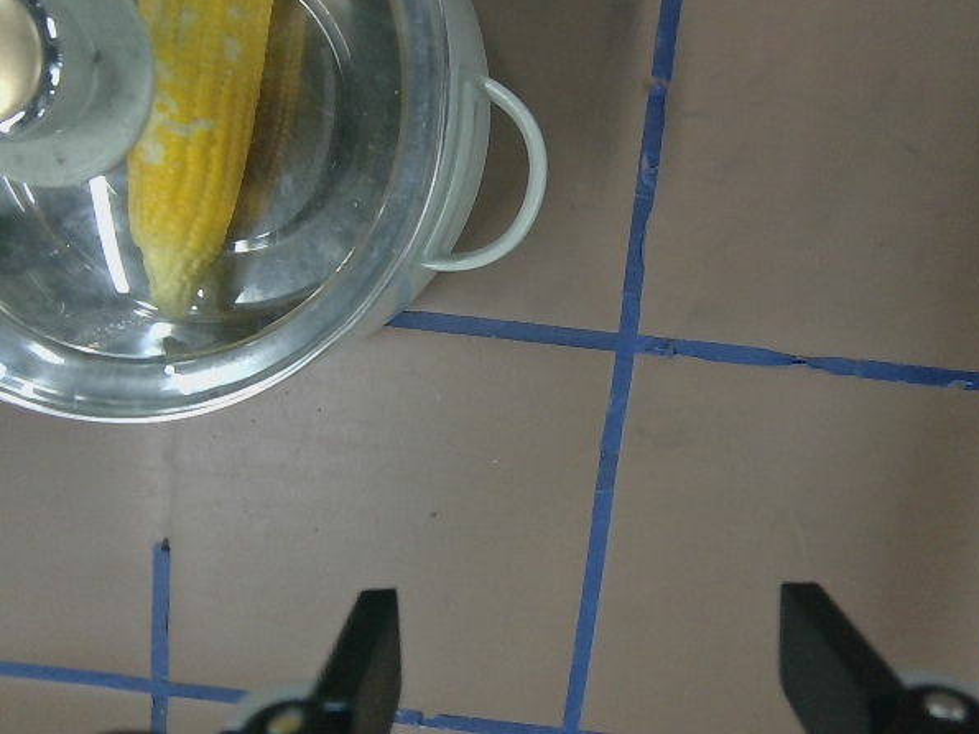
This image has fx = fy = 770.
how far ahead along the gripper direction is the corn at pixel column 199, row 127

About 155 millimeters, forward only.

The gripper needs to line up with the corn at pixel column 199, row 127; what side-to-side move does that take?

142 millimeters left, approximately.

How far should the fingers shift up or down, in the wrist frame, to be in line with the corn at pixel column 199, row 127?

Target offset 125 millimeters up.

